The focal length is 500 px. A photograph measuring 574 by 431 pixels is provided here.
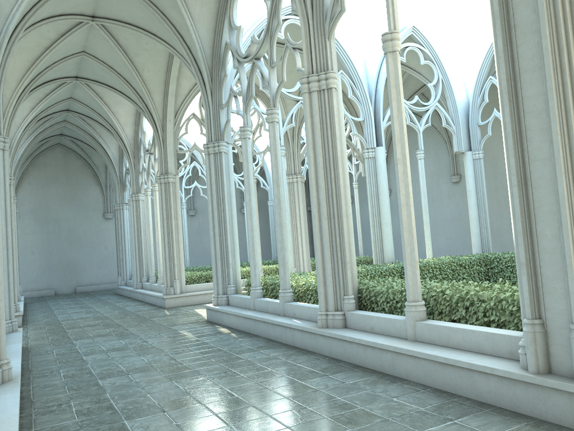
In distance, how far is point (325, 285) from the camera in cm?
724

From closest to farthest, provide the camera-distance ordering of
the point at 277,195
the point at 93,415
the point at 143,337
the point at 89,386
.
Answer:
the point at 93,415
the point at 89,386
the point at 277,195
the point at 143,337

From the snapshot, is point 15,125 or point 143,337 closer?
point 143,337

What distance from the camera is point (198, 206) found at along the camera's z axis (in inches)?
1149

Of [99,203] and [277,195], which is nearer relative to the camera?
[277,195]

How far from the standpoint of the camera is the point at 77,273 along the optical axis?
25832 millimetres

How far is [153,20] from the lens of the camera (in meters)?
11.7

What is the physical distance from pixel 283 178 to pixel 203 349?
17.7 ft

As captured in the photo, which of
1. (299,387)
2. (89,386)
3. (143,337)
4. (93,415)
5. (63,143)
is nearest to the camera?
(93,415)

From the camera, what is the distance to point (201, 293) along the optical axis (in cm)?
1544

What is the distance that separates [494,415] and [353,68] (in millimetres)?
10869

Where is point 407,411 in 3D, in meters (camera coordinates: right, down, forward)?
(1.09, 1.77, 4.49)

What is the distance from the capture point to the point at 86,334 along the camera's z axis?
10807 millimetres

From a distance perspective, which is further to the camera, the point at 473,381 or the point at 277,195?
the point at 277,195

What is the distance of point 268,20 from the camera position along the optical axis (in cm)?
898

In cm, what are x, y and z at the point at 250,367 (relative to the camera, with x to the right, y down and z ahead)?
(-49, 202, 660)

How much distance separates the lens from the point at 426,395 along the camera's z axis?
491 cm

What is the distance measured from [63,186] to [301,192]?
14.8 m

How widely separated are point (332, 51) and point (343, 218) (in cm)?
248

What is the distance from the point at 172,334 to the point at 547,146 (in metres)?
7.87

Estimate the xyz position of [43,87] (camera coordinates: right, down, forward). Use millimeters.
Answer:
(-7530, -3943, 15368)

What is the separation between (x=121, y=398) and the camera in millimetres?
5605

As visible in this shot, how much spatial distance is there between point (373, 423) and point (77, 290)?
24.4m
